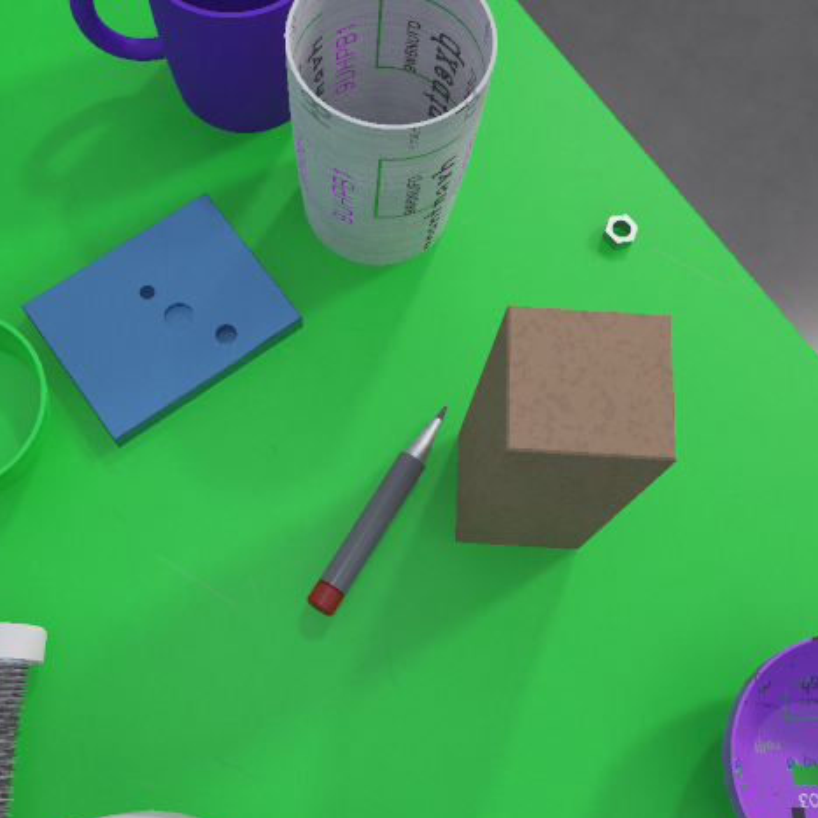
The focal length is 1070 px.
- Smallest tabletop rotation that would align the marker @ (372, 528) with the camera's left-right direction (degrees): 59 deg
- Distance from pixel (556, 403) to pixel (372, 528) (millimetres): 128 millimetres
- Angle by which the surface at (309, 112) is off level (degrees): 89 deg
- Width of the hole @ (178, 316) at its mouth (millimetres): 12 millimetres
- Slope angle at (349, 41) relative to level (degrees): 88 deg
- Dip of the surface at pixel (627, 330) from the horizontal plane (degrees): 0 deg
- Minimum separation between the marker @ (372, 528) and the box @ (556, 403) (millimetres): 8 millimetres
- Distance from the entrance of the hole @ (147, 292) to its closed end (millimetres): 6 millimetres
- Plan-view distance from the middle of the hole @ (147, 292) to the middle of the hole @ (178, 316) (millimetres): 18 millimetres
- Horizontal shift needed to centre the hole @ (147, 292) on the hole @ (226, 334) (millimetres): 39 millimetres
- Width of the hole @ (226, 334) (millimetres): 9 millimetres
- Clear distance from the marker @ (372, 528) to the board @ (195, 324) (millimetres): 69 millimetres
